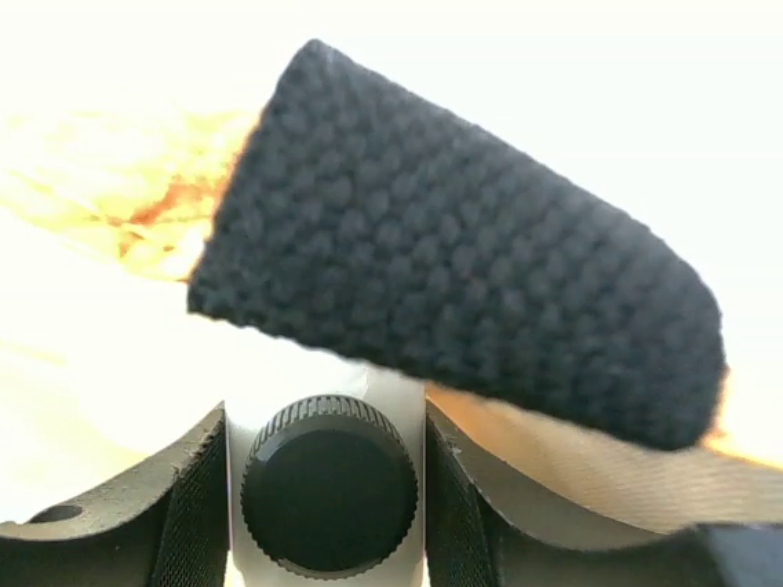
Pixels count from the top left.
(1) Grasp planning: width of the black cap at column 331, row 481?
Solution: About 3.3 centimetres
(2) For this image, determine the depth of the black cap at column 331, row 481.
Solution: About 10.0 centimetres
